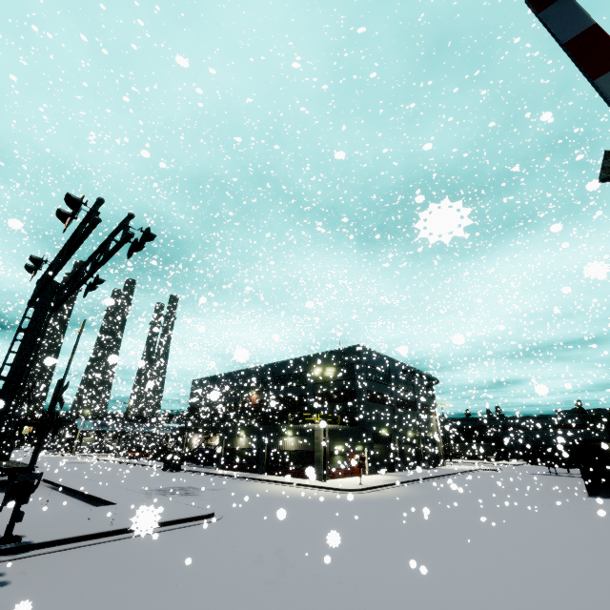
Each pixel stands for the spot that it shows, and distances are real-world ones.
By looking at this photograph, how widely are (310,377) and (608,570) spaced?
1385 inches

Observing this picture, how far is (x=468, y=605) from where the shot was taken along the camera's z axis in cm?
700

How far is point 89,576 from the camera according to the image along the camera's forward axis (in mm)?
8211

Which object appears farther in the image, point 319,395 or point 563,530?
point 319,395

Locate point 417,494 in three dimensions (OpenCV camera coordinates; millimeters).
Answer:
(8494, 14228, 22938)

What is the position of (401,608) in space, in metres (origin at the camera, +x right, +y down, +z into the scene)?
(2.17, 6.80, 6.83)

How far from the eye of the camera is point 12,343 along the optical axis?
11727mm

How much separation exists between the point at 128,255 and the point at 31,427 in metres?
8.16

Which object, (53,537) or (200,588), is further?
(53,537)

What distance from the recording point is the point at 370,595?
743 cm

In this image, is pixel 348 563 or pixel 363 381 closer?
pixel 348 563

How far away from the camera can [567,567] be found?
368 inches

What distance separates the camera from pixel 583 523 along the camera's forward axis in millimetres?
14797

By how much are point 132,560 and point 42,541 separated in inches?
136

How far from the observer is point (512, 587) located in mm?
7941

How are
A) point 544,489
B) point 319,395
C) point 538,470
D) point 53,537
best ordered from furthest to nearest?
point 538,470 → point 319,395 → point 544,489 → point 53,537

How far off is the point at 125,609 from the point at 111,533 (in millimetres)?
6165

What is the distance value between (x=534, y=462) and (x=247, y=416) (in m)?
41.6

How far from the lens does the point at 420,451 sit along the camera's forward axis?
148 ft

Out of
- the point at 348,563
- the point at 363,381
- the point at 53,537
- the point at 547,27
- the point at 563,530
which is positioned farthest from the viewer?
the point at 363,381

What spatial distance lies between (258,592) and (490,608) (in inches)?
211

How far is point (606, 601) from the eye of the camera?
7.29m

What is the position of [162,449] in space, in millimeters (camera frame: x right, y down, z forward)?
(-22191, 22488, 47500)
